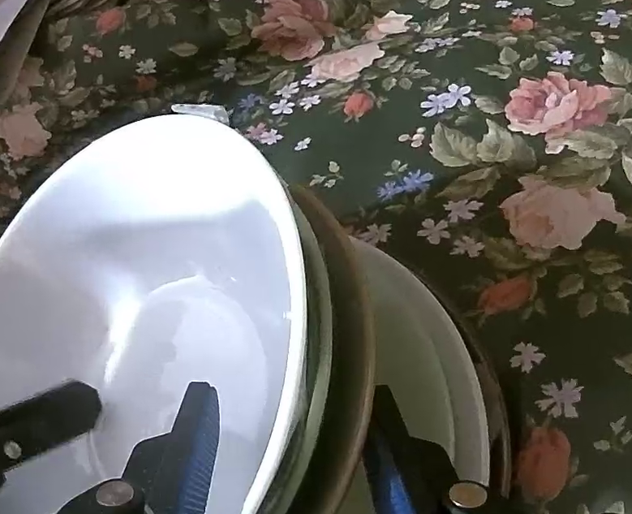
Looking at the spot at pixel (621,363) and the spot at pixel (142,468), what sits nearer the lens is the spot at pixel (142,468).
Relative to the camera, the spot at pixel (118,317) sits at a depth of 170 mm.
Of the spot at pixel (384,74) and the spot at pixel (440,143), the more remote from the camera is the spot at pixel (384,74).
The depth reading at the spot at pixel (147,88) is 348 mm.
